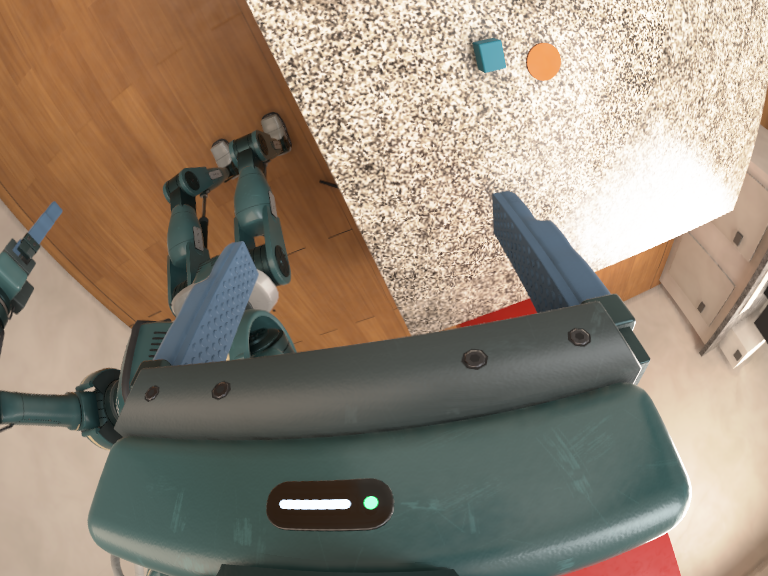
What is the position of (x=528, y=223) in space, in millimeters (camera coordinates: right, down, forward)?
(51, -23, 114)

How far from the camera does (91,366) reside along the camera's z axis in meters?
1.60

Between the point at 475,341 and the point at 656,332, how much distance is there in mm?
3687

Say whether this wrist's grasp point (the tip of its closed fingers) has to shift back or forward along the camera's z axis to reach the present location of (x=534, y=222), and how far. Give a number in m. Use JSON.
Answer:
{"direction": "back", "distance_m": 0.037}

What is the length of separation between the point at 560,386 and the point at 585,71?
78.3 centimetres

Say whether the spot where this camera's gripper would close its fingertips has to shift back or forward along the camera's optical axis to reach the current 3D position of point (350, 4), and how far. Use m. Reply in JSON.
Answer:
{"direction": "forward", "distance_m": 0.276}

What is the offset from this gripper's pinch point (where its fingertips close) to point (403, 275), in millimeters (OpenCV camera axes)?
(57, -8, 743)

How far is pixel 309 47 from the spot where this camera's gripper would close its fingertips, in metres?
0.50

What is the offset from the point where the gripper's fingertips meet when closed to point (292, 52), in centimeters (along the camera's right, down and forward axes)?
(-14.2, -36.2, 31.9)

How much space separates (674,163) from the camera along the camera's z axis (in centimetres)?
74.2

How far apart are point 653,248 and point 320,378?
133.73 inches

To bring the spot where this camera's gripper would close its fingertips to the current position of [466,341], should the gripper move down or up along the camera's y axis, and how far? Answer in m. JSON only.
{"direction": "down", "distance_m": 0.033}

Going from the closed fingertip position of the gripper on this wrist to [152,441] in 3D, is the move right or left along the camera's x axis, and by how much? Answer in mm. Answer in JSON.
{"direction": "left", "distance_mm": 40}

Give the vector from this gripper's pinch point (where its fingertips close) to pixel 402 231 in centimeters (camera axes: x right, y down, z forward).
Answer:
(4.9, -10.5, 63.9)

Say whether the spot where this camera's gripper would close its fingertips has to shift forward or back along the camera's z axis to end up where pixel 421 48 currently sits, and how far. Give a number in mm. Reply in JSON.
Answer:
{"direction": "forward", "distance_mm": 348}

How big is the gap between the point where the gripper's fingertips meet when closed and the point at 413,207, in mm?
618

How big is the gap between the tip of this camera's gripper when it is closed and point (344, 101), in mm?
507

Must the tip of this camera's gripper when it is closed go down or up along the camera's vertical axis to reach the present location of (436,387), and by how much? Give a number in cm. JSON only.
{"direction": "down", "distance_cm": 4.0}

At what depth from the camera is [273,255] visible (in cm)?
81.6

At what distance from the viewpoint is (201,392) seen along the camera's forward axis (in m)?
0.07
